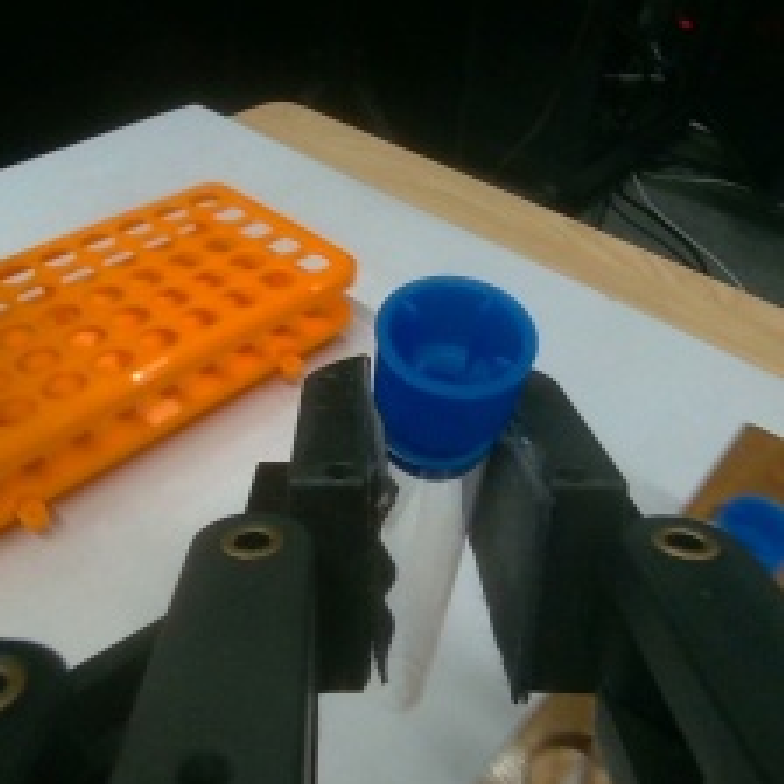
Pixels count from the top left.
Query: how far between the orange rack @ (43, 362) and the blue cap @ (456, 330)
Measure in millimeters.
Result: 286 mm
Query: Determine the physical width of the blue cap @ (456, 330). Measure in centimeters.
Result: 1.3 cm
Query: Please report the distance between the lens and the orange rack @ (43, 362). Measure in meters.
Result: 0.322 m
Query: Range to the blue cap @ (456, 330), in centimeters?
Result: 7.2 cm
